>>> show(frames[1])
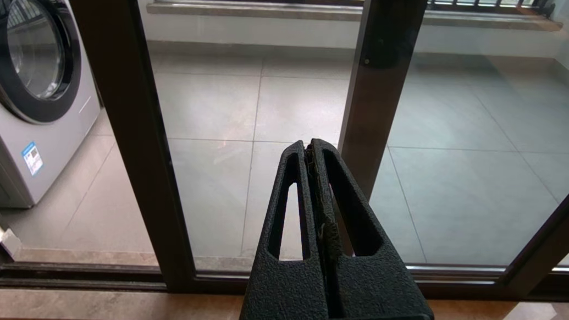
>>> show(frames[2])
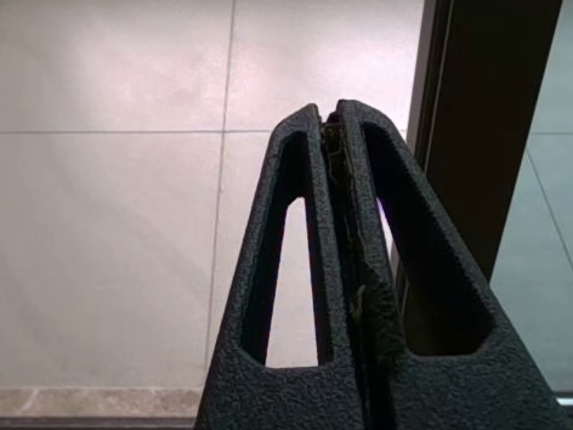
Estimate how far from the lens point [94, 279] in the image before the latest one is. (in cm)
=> 98.9
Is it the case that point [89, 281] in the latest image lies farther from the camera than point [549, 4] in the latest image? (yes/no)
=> Yes.
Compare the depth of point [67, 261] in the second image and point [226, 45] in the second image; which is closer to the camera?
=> point [67, 261] in the second image
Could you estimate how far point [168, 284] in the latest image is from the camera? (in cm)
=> 138.7
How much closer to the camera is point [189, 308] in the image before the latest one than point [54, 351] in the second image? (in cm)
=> 33.0
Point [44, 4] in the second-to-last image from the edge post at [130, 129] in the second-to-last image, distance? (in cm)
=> 83.6
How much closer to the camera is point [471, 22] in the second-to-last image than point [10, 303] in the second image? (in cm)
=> 86.5
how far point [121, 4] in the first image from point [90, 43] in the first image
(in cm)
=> 7.6
